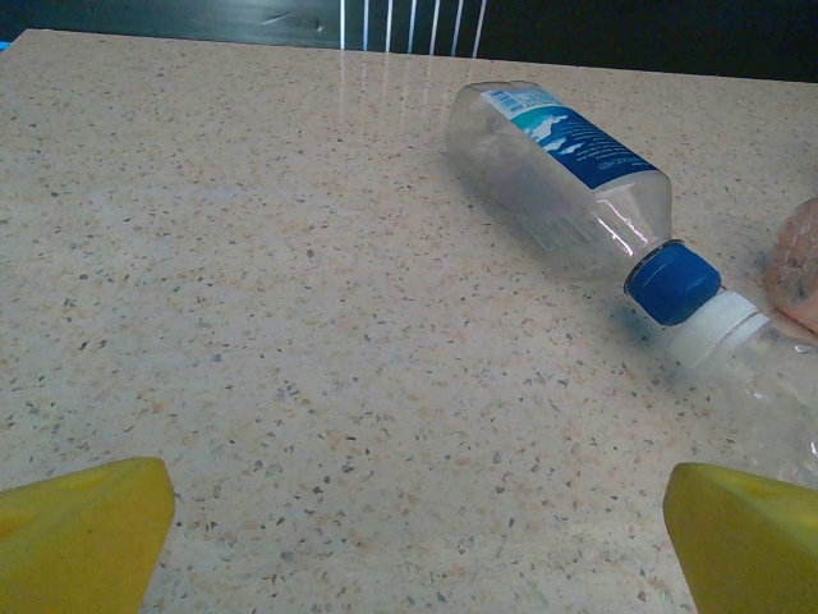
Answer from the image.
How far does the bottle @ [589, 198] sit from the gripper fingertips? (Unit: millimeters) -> Distance is 161mm.
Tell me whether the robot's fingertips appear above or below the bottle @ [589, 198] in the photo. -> In the photo, the robot's fingertips are below the bottle @ [589, 198].
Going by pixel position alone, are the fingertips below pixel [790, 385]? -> Yes.
